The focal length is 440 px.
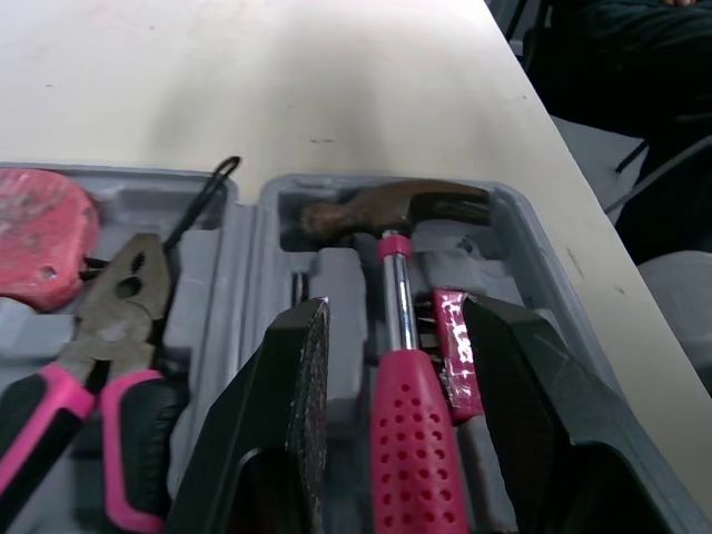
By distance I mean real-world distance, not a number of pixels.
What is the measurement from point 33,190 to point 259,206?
89mm

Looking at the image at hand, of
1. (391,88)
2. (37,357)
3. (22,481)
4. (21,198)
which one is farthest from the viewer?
(391,88)

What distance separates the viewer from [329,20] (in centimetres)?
36.3

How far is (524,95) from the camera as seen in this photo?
308 mm

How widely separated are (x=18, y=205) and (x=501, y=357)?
0.611 feet

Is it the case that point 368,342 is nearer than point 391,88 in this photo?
Yes

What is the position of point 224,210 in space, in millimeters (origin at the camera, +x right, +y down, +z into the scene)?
(-56, -24, 182)

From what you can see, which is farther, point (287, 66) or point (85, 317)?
point (287, 66)

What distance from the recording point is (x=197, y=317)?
145 millimetres

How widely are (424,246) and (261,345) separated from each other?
0.130 metres

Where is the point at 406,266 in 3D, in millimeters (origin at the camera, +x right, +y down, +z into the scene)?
(17, 0, 159)

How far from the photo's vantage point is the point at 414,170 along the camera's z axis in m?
0.241

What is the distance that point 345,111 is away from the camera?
27.4 centimetres

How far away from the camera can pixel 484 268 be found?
0.183 meters

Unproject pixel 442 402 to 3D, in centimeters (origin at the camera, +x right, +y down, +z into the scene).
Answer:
(2.3, 3.8, 12.2)

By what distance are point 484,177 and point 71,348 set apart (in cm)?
20.5

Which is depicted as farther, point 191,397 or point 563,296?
point 563,296

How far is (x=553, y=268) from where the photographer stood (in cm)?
17.4

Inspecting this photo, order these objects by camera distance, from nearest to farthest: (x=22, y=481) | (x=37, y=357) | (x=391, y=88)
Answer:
1. (x=22, y=481)
2. (x=37, y=357)
3. (x=391, y=88)

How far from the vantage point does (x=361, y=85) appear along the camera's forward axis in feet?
0.975

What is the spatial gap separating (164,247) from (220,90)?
163 mm

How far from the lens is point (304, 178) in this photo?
18.9cm

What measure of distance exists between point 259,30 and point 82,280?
0.887 ft
